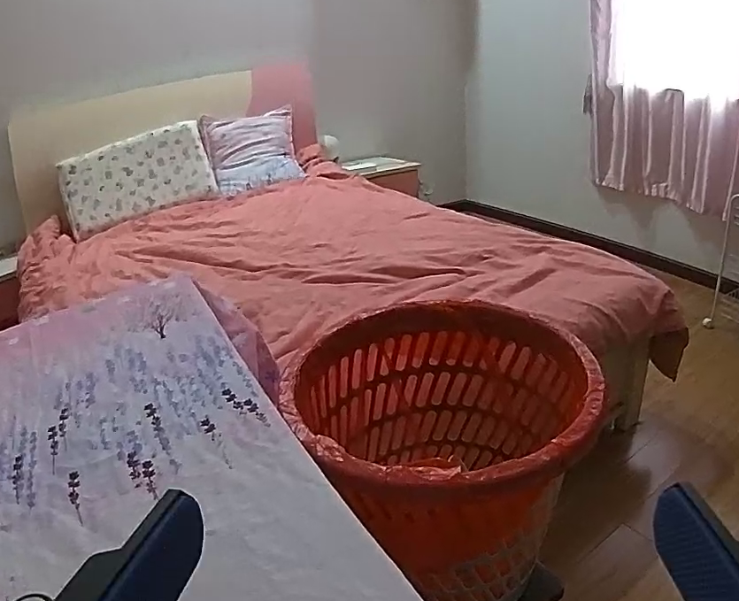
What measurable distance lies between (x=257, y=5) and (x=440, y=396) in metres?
2.413

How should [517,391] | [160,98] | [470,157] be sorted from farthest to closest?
[470,157], [160,98], [517,391]

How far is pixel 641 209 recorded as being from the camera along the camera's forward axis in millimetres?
2386

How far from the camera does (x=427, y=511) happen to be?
1.078 ft

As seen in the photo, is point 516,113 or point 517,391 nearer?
point 517,391

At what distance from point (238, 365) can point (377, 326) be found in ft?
0.503

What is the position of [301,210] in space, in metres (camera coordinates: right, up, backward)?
(-0.247, 0.324, -1.939)

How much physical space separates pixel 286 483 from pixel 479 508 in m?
0.125

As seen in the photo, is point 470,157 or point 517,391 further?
point 470,157

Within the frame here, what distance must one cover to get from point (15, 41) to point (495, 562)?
2528 mm

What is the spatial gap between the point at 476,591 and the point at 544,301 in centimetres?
78.0

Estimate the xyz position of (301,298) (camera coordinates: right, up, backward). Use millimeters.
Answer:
(-152, 5, -1215)

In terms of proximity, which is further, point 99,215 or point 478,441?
point 99,215

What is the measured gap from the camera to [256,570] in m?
0.257

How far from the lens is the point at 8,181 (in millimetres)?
1957

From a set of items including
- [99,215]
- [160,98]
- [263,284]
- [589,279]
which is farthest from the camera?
[160,98]

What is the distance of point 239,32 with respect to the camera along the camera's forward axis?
2.337 metres

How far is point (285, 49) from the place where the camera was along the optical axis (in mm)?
2494

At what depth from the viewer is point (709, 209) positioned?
198.4 centimetres

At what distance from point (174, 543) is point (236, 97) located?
254.4 cm

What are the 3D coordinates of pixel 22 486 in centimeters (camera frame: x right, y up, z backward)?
(-25.6, -12.7, -32.2)

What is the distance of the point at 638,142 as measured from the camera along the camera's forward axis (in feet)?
7.370

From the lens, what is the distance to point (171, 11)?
2132mm
